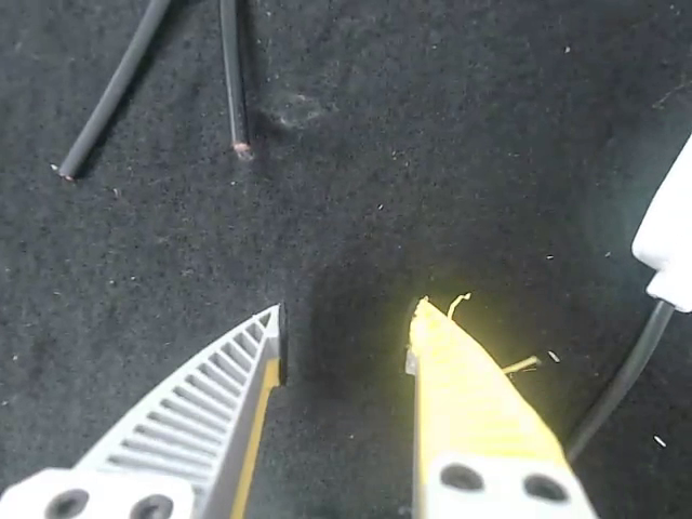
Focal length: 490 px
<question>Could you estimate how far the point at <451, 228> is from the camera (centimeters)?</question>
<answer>Roughly 13.8 centimeters.</answer>
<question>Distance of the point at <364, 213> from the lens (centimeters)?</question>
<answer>Depth: 13.8 centimeters.</answer>
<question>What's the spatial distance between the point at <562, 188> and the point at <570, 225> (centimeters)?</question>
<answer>Around 1.1 centimeters, point to point.</answer>
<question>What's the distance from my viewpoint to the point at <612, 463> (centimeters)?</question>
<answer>It's about 13.9 centimeters away.</answer>
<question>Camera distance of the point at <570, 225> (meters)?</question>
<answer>Estimated at 0.139 meters.</answer>
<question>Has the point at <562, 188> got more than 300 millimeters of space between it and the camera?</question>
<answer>no</answer>
